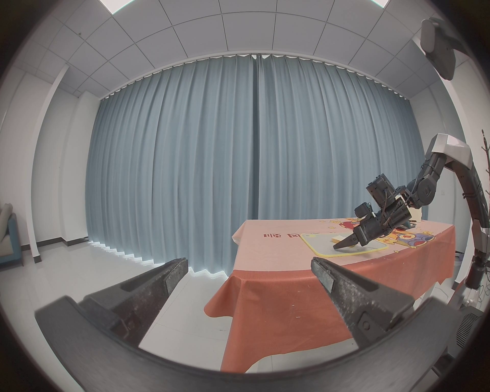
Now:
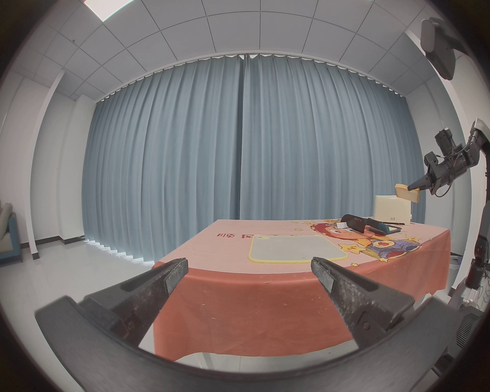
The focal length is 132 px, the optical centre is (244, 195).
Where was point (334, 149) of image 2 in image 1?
[346, 151]
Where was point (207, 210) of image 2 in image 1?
[224, 210]
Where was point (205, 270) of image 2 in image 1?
[291, 270]
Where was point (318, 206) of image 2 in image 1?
[332, 205]
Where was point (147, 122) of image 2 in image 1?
[157, 120]
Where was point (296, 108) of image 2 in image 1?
[310, 109]
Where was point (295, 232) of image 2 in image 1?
[331, 230]
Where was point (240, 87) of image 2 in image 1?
[254, 86]
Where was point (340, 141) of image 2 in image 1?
[351, 142]
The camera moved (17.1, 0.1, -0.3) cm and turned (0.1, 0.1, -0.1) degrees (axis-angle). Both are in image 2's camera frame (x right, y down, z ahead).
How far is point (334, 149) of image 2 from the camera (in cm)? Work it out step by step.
In image 1: (346, 151)
Lens distortion: too large to triangulate
Estimated depth ≈ 120.5 cm
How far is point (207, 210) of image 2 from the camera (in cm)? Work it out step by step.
In image 1: (224, 210)
Lens distortion: small
Corrected for the turn = (224, 210) rotated by (-0.1, -0.1, 0.1) degrees = (224, 210)
Shift in x = 224 - 207 = 17 px
Pixels from centre = 224 - 244 = -20 px
Depth = (focal length * move right - pixels from centre * move ahead) / shift = (132 * 17.1 - (-20) * (-0.3)) / 17 = (2257.2 - 6) / 17 = 2251.2 / 17 = 132.4 cm
